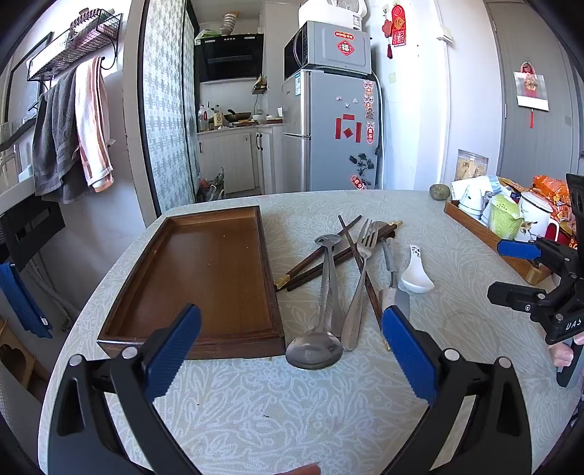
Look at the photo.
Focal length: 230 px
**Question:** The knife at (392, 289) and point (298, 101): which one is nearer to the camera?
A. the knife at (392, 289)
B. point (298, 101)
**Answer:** A

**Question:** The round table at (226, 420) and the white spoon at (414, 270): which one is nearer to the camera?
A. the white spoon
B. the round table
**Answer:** B

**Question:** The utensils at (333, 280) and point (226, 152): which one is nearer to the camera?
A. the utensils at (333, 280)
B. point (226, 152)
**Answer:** A

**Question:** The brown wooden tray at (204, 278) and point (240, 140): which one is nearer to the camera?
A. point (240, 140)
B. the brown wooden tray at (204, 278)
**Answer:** B

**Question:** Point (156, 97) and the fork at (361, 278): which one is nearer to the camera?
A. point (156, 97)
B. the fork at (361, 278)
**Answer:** B

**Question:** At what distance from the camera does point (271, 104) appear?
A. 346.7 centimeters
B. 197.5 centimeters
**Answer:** B

